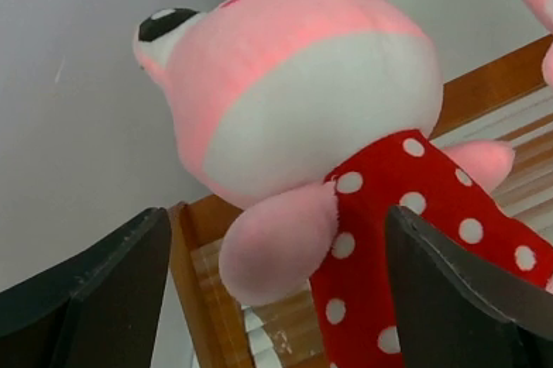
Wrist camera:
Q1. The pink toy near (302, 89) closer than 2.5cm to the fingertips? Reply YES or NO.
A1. NO

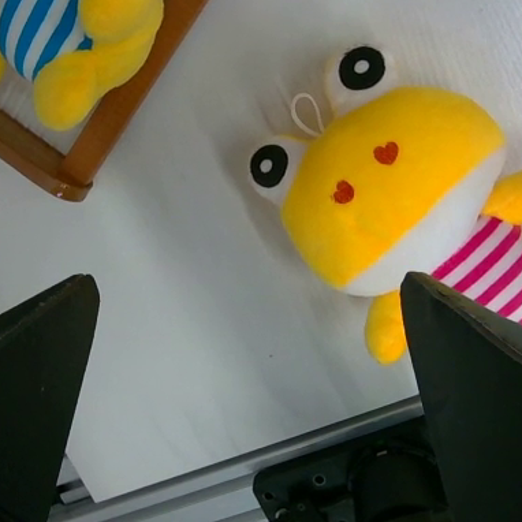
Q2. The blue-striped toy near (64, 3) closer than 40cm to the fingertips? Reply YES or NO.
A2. YES

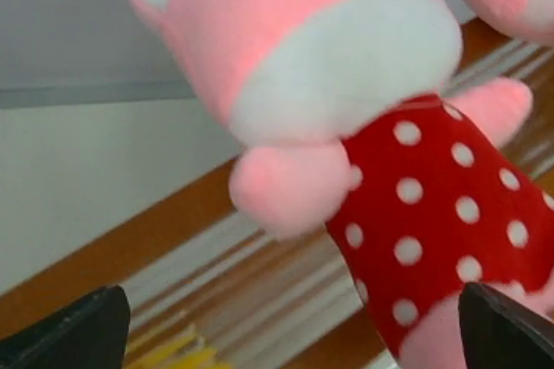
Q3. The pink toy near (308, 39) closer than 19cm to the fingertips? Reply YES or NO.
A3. YES

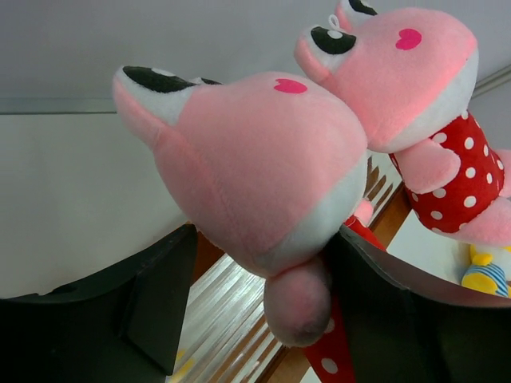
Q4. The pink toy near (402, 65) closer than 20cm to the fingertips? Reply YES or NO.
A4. YES

